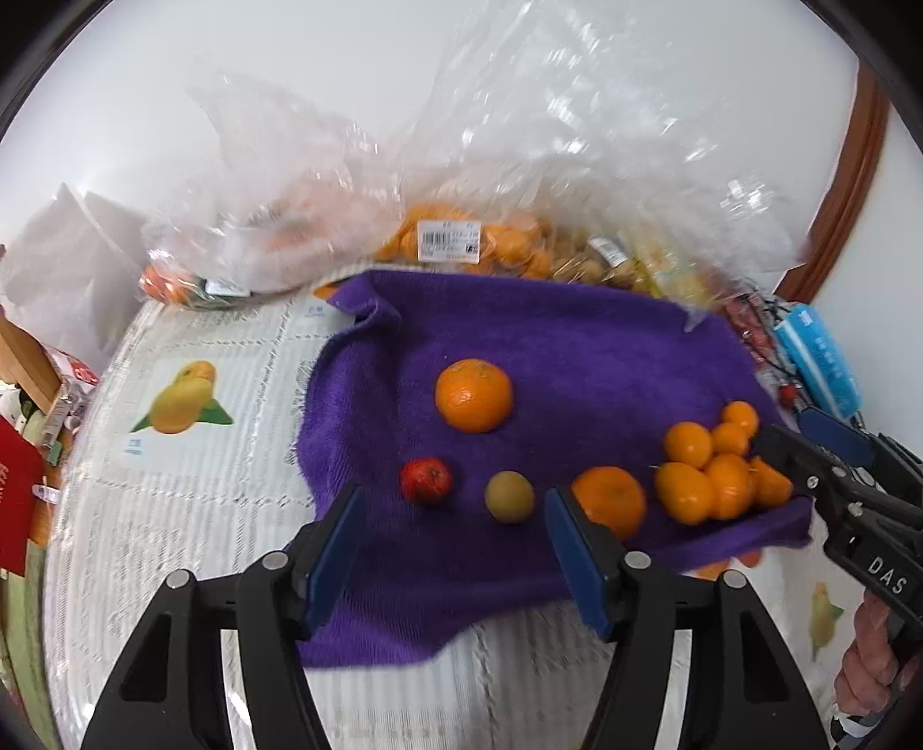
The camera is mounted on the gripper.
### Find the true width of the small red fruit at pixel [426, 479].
About 2.5 centimeters

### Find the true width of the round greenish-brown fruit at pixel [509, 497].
About 2.4 centimeters

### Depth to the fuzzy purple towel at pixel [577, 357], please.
About 25.4 centimeters

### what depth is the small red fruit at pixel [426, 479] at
About 16.3 centimeters

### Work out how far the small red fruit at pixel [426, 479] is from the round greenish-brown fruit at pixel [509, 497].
About 4.0 centimeters

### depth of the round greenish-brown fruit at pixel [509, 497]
About 16.3 centimeters

